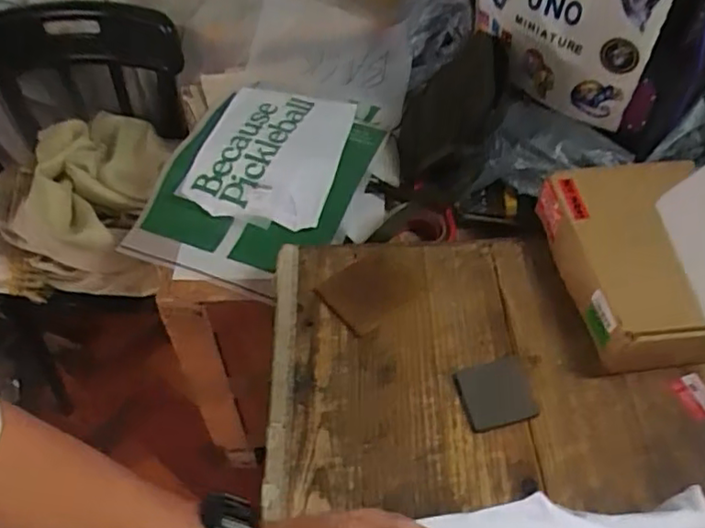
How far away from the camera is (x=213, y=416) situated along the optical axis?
1.225 meters

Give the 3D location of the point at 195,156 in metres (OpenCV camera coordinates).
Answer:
(-0.261, -0.180, 1.054)

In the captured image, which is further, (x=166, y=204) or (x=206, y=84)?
(x=206, y=84)

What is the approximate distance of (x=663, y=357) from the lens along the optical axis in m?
0.749

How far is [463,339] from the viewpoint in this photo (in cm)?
77.6

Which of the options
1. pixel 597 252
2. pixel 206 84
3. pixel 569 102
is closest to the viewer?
pixel 597 252

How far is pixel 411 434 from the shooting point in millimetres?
700

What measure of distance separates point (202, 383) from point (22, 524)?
74.7cm

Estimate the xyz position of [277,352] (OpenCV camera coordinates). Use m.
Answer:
(-0.092, 0.108, 0.774)

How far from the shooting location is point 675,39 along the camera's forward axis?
839mm

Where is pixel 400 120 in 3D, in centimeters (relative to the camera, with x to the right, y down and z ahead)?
(8.3, -24.8, 109.1)

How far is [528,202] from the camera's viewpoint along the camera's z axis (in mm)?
972

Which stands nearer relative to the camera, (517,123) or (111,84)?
(517,123)

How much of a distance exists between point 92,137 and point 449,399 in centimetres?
89.4

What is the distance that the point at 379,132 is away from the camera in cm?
108.6

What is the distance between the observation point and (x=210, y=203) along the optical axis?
1.002 meters

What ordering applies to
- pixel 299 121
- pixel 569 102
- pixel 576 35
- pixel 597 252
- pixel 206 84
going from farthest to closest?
pixel 206 84 → pixel 299 121 → pixel 569 102 → pixel 576 35 → pixel 597 252

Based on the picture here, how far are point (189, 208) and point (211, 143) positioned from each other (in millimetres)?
131

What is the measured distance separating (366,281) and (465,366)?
0.173 metres

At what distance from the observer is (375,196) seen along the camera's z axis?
40.81 inches

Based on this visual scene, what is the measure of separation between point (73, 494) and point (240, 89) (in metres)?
0.915

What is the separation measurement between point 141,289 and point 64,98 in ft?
1.519

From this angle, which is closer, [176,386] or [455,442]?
[455,442]
